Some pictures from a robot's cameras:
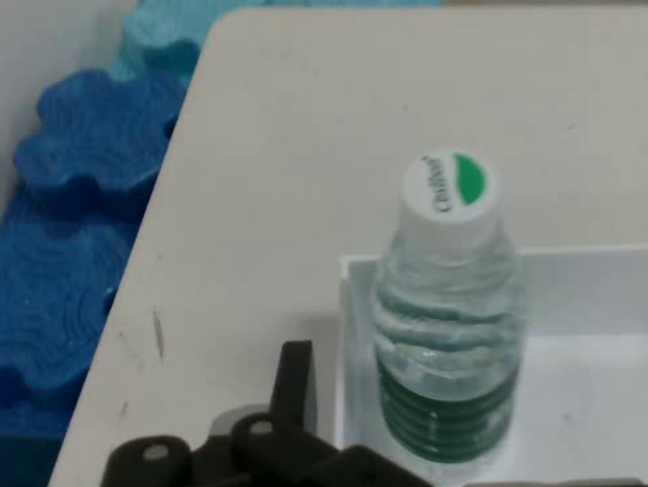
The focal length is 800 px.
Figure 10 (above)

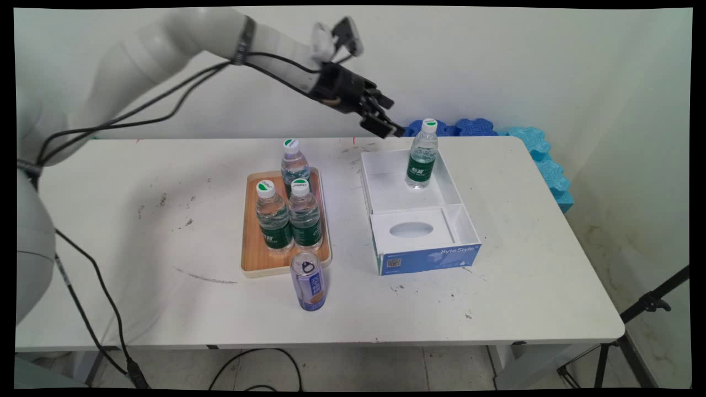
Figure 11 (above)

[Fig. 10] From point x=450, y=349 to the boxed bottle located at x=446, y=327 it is 9 mm.
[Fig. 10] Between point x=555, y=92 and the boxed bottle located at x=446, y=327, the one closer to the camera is the boxed bottle located at x=446, y=327.
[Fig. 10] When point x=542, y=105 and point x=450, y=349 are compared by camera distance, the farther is point x=542, y=105.
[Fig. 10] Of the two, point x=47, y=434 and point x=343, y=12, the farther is point x=343, y=12.
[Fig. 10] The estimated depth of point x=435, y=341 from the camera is 308 mm.
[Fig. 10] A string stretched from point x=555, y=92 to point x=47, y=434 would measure 404 mm.
